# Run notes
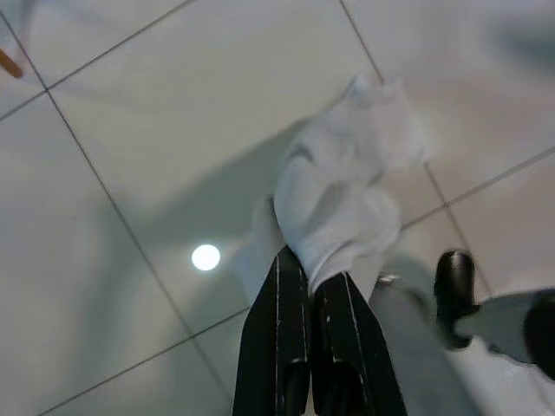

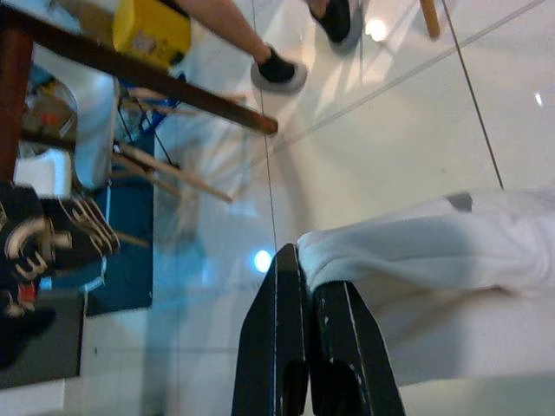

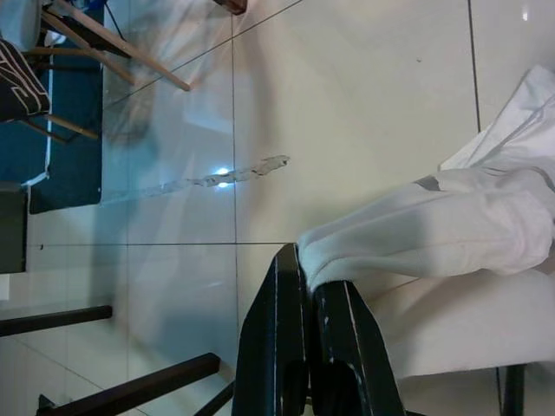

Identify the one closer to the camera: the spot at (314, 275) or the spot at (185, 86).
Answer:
spot at (314, 275)
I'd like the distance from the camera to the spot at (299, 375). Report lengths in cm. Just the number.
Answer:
6.3
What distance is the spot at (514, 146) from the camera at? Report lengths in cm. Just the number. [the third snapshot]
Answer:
55.0
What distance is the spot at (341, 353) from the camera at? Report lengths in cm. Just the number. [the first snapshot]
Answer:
6.8
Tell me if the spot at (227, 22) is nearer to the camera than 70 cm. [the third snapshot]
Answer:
no
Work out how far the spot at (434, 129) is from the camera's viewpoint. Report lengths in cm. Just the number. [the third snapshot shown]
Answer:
68.7
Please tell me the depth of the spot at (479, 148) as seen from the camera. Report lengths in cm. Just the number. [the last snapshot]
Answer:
62.1
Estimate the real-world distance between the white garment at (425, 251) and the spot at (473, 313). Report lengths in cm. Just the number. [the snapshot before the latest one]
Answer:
3.8
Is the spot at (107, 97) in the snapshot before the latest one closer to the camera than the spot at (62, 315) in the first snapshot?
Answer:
no
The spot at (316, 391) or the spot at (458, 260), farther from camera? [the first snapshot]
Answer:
spot at (458, 260)
